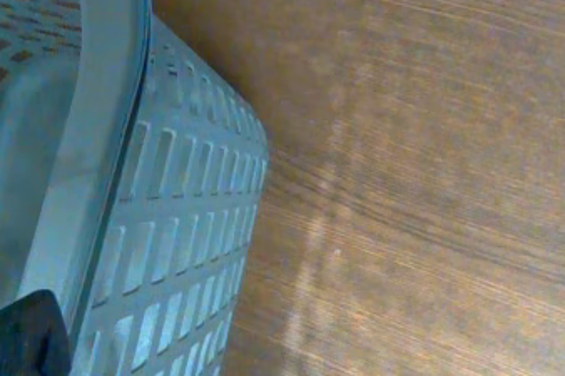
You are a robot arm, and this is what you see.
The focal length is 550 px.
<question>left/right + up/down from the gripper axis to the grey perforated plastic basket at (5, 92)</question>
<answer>Left: 27.0 centimeters, down: 9.6 centimeters.</answer>
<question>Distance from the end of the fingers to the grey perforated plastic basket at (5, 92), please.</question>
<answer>44.0 centimeters.</answer>
